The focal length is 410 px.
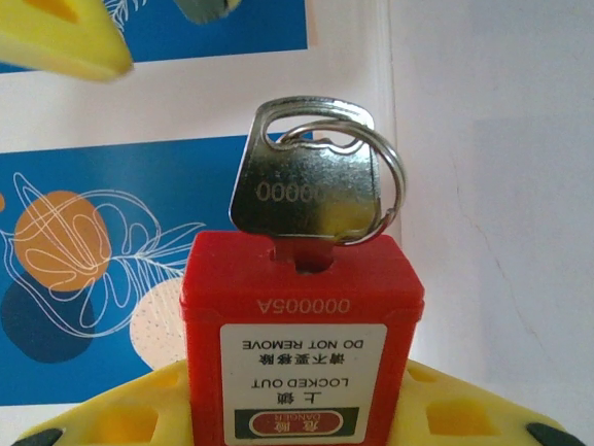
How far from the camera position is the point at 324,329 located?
0.06 meters

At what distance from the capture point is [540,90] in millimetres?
255

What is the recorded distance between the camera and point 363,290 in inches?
2.48

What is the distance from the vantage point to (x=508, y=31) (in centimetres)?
29.0

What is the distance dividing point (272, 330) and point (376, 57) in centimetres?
57.2

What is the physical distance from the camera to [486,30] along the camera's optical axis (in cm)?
32.1

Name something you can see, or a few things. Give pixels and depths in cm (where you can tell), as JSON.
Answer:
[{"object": "red padlock", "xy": [302, 367], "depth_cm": 6.8}, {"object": "key", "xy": [307, 192]}]

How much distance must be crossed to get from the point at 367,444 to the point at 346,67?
0.54 m

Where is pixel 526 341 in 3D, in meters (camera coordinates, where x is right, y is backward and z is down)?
(0.162, -0.285, 0.084)

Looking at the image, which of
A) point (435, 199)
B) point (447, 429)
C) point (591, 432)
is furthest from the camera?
point (435, 199)

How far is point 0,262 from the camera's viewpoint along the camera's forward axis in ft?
1.72

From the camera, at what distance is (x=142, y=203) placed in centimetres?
53.0

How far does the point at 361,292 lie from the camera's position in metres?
0.06

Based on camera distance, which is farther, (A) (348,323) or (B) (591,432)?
(B) (591,432)

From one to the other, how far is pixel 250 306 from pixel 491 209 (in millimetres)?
313

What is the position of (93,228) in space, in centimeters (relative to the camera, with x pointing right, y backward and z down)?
(-27.0, -52.7, 0.7)

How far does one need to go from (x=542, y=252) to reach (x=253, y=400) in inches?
9.95

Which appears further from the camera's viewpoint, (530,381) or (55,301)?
(55,301)
